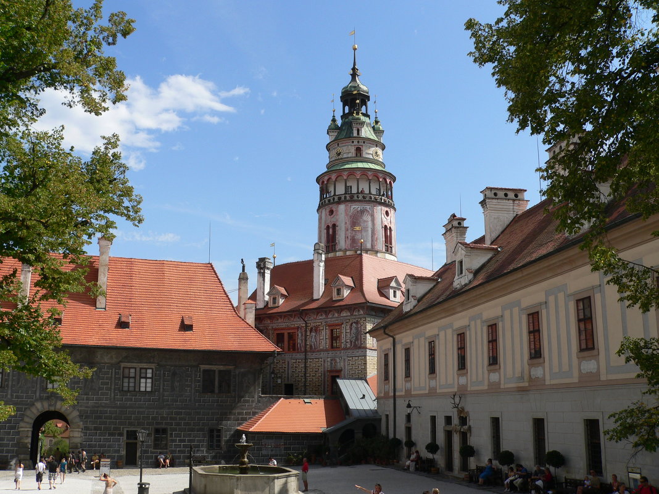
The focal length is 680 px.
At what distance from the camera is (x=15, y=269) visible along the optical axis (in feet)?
44.3

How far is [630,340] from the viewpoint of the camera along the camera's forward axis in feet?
34.7

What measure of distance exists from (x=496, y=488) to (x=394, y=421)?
11824 millimetres

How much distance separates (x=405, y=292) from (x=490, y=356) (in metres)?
10.1

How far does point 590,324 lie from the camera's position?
58.4ft

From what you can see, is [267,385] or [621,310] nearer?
[621,310]

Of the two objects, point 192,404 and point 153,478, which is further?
point 192,404

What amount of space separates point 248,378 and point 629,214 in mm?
23559

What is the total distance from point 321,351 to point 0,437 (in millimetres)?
20977

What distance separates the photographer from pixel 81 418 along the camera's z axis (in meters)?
32.3

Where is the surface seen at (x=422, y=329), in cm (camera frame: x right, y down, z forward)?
(414, 366, 3031)

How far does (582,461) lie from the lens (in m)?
17.5

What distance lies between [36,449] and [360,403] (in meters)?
16.4

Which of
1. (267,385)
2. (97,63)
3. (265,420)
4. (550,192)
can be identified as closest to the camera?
(550,192)

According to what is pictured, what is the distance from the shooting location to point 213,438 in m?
34.1

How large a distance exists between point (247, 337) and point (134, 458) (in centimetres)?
803

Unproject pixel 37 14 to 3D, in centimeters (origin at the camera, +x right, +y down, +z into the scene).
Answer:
(-590, -470, 1375)

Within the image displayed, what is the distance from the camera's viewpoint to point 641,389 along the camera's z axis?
50.9ft

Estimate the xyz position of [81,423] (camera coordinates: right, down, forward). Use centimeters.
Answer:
(-1179, 838, 3228)

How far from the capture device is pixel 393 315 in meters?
35.9

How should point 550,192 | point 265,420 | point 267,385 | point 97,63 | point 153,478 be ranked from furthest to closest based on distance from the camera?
point 267,385 > point 265,420 > point 153,478 > point 97,63 > point 550,192

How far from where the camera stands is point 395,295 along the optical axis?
4769cm
